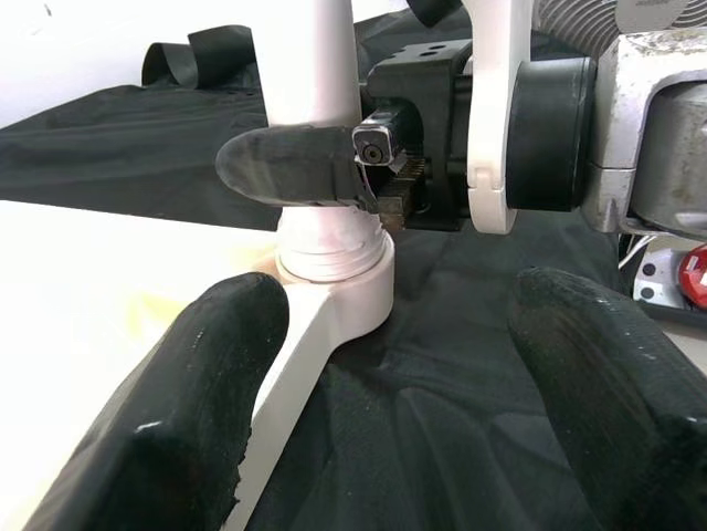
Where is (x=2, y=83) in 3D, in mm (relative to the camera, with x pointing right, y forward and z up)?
(-391, 492, 206)

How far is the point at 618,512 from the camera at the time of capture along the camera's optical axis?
64 mm

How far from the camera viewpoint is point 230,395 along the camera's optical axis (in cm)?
7.1

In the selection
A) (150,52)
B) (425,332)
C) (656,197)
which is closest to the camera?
(656,197)

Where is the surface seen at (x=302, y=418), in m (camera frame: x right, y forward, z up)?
(-0.025, 0.212, -0.071)

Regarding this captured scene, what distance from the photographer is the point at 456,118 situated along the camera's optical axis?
0.436 ft

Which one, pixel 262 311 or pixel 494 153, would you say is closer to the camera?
pixel 262 311

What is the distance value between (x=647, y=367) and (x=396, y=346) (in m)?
0.180

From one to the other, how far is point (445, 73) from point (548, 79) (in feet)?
0.093

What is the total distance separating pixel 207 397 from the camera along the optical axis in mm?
64

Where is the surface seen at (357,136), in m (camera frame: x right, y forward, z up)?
(0.001, 0.133, 0.039)

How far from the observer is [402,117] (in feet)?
0.442

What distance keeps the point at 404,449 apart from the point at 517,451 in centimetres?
4.7

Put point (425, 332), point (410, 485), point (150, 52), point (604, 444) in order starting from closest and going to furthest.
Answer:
point (604, 444) → point (410, 485) → point (425, 332) → point (150, 52)

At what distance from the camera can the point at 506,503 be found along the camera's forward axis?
0.172 metres

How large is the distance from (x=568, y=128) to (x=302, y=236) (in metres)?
0.127

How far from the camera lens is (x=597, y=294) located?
7.5 centimetres

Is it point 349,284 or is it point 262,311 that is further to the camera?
point 349,284

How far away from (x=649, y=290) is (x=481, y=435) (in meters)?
0.827

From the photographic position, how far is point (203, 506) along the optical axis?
0.212 feet

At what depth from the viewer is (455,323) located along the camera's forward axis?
246 millimetres

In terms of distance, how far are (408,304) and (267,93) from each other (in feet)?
0.465
